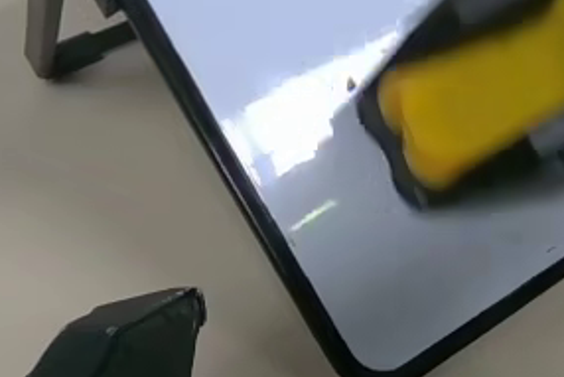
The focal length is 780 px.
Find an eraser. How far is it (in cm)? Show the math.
Position in the image: (505, 89)
Opposite edges: (483, 38), (531, 131)
Span in the image = √((531 − 483)² + (131 − 38)²) = 105 px
Real span ≈ 2.3 cm
Depth = focal length × real span ÷ span in the image = 780 × 2.3 ÷ 105 = 17.1 cm
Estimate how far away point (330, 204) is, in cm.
17.6
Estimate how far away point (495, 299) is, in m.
0.188
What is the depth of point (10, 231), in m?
0.195
